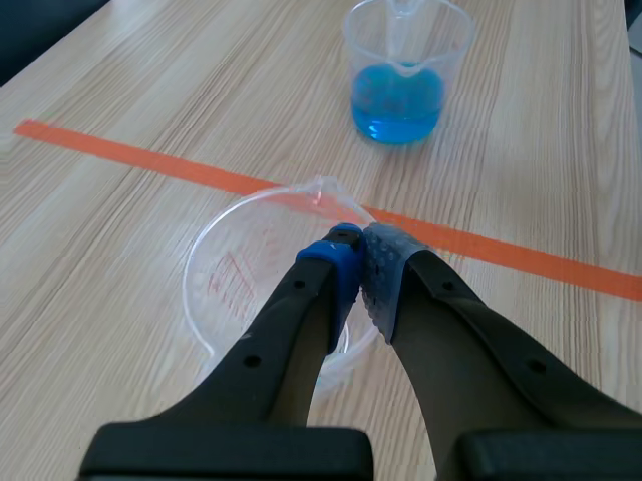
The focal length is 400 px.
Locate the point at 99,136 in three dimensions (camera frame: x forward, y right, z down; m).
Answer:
(0.343, -0.197, -0.098)

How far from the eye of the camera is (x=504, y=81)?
1.244 feet

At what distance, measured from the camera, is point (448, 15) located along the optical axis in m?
0.301

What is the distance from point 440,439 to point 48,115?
0.426 metres

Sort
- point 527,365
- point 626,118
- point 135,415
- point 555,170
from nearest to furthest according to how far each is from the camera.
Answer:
point 527,365
point 135,415
point 555,170
point 626,118

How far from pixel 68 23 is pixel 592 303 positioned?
0.603m

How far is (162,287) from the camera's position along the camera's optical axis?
261 mm

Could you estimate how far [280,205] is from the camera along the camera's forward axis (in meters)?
0.203

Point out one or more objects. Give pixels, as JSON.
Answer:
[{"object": "empty beaker", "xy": [241, 280]}, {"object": "blue beaker", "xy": [398, 86]}]

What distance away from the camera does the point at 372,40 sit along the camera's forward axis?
33.0cm

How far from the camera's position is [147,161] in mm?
325

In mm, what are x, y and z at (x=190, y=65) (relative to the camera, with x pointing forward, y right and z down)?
(402, -138, -187)

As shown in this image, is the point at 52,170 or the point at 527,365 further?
the point at 52,170

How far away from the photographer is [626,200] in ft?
0.968

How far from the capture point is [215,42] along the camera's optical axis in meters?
0.426

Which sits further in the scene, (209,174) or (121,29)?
(121,29)

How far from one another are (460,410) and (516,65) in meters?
0.416

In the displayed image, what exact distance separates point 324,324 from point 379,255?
28 mm
